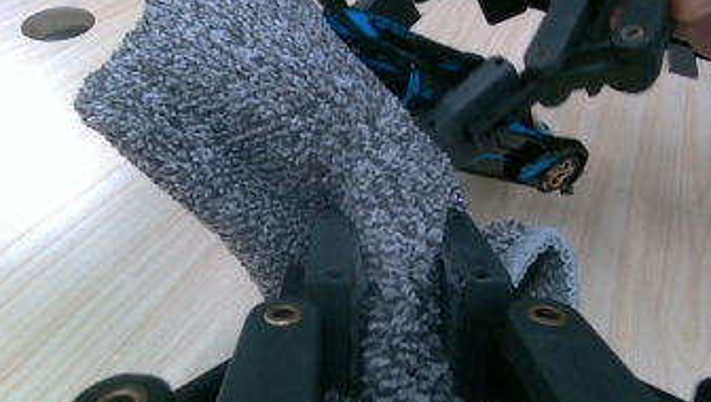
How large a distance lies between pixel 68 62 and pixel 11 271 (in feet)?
0.55

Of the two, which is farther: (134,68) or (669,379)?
(669,379)

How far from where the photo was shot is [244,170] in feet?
0.34

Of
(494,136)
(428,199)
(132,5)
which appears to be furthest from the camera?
(132,5)

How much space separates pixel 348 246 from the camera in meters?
0.09

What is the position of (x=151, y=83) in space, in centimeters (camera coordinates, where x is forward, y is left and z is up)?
(9.9, 4.4, 2.5)

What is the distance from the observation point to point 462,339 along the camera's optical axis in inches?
3.00

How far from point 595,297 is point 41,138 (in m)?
0.31

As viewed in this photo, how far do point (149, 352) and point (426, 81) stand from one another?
6.06 inches

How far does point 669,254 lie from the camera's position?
247mm

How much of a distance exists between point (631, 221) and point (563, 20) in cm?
17.0

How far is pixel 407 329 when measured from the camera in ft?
0.26

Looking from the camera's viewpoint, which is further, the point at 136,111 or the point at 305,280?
the point at 136,111

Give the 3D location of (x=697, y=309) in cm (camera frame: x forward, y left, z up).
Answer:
(22.6, -16.8, -5.4)

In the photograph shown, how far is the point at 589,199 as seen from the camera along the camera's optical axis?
0.27 meters

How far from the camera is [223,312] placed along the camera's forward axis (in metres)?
0.20

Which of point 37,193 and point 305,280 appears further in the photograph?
point 37,193

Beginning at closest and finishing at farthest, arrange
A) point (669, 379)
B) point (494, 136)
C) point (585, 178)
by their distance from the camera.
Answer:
point (494, 136)
point (669, 379)
point (585, 178)

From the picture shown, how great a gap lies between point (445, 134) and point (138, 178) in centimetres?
18.0

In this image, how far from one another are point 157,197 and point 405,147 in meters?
0.18

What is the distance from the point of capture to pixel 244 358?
0.06 m

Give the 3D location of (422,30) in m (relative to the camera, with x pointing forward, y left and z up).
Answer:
(0.378, -0.054, 0.138)

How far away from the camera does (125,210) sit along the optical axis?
0.23 m
